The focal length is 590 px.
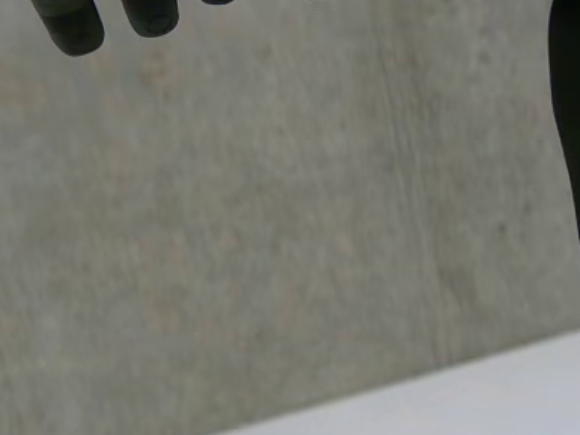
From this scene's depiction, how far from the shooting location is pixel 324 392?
68.9cm

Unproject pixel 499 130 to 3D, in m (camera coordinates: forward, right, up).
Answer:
(0.673, 0.244, 0.102)

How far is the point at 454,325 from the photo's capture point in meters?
0.698

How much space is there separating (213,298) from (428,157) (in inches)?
11.42

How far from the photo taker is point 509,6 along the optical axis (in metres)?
0.655

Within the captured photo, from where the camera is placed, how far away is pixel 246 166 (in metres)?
0.646

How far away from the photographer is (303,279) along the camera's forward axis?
670 millimetres

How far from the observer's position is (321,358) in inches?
26.94

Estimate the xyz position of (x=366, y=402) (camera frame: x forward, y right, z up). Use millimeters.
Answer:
(669, 88, -212)

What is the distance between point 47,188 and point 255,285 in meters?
0.238

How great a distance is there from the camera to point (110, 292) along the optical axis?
64.8 cm

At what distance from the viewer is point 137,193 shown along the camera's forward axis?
638 mm

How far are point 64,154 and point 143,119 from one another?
88 millimetres

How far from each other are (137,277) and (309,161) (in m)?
0.224

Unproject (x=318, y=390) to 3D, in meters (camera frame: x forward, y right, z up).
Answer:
(0.689, 0.034, -0.202)

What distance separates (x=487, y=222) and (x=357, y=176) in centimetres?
16.8

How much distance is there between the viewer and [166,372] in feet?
2.185

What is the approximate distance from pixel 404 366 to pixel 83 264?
14.98 inches
